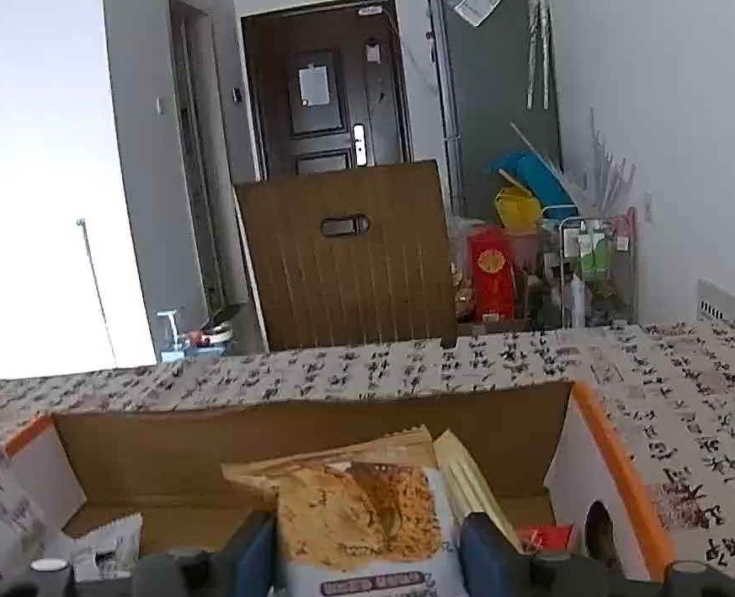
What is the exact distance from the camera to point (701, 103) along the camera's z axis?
4.226 feet

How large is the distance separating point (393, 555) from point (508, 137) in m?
3.002

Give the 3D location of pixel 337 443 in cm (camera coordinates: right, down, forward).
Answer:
(-1.7, 8.0, 34.3)

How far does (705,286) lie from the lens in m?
1.378

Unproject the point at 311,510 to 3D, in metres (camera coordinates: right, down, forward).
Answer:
(-0.012, 0.045, 0.129)

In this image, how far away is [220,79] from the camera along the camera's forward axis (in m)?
4.040

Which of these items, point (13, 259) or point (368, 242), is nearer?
point (368, 242)

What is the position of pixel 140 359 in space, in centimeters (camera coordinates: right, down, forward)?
(-108.3, 27.4, 284.5)

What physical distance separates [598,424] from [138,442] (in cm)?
26.5

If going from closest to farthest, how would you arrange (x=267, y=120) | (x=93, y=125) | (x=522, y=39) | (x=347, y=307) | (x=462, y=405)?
1. (x=462, y=405)
2. (x=347, y=307)
3. (x=93, y=125)
4. (x=522, y=39)
5. (x=267, y=120)

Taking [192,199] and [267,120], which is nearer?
[192,199]

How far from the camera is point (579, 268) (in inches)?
74.15

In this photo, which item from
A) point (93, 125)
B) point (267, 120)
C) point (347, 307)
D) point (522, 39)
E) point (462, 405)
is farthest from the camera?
point (267, 120)

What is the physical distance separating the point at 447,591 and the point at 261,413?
0.244 metres

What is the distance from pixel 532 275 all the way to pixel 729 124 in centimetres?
101.0

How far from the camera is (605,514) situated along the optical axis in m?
0.236

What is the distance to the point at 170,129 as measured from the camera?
3247mm

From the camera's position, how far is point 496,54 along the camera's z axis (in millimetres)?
2828

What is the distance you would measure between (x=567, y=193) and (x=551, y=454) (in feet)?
7.573

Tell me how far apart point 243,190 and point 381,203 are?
26.3 centimetres

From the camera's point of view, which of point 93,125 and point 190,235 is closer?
point 93,125

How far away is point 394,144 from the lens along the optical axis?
468.3cm

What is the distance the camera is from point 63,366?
112.82 inches
